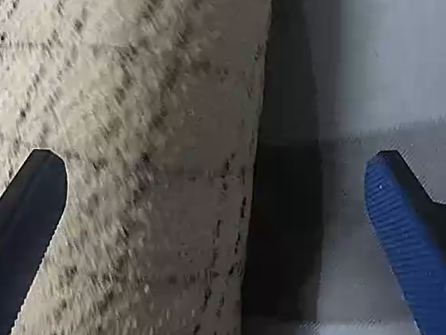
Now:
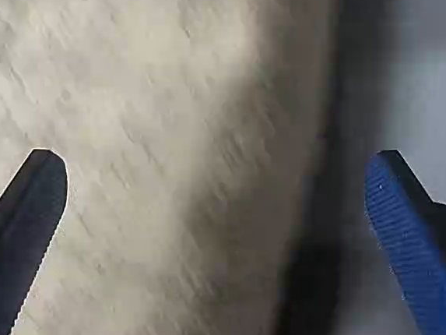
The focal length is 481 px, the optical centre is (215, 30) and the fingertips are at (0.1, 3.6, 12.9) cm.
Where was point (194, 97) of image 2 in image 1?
out of view
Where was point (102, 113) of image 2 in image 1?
[42, 6]
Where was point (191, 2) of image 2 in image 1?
out of view
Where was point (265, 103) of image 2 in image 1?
out of view
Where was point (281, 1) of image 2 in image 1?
out of view
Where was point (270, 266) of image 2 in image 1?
[236, 150]
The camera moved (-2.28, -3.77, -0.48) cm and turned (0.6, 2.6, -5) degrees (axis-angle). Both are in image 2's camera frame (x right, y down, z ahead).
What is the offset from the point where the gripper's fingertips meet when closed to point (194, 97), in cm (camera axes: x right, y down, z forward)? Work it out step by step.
In image 1: out of view, so can't triangulate
Estimated depth: about 14.0 cm
Right of the camera = (x - centre x) * depth / focal length = (194 - 215) * 14.0 / 481 = -0.6 cm
Down from the camera = (y - centre y) * depth / focal length = (97 - 30) * 14.0 / 481 = 2.0 cm
From the fingertips = (right, down, depth) - fingertips = (-0.6, 2.0, 14.0) - (0.1, 3.6, 12.9) = (-0.7, -1.6, 1.1) cm
Between the fingers? maybe
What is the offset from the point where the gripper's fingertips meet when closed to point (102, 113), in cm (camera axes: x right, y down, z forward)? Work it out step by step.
In image 1: (42, 6)
Lens distortion: small
With the camera's turn undone = (42, 6) rotated by (-0.6, -2.6, 5) degrees = (20, -6)
Parallax in y = -6 - 113 = -119 px
Pixels from centre = -6 - 30 = -36 px
Depth = (focal length * move down - pixels from centre * move ahead) / parallax = (481 * (-3.77) - (-36) * (-0.48)) / (-119) = (-1813.37 - 17.28) / (-119) = -1830.65 / (-119) = 15.4 cm
Right of the camera = (x - centre x) * depth / focal length = (102 - 215) * 15.4 / 481 = -3.6 cm
Down from the camera = (y - centre y) * depth / focal length = (113 - 30) * 15.4 / 481 = 2.7 cm
From the fingertips = (right, down, depth) - fingertips = (-3.6, 2.7, 15.4) - (0.1, 3.6, 12.9) = (-3.7, -0.9, 2.5) cm
Between the fingers? no
